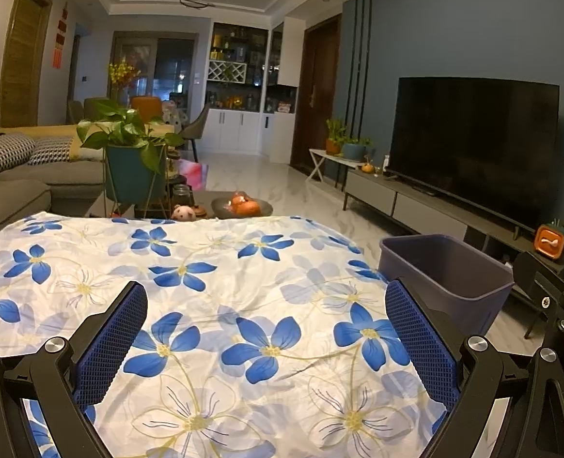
| farther target (the spot at 316,324, the spot at 300,199) | spot at 300,199 |
| closer to viewer the spot at 176,339 vs the spot at 375,28 | spot at 176,339 |
| closer to viewer the spot at 213,11 vs the spot at 303,427 | spot at 303,427 |
| true distance the spot at 303,427 to the spot at 375,28 (feet) | 11.0 |
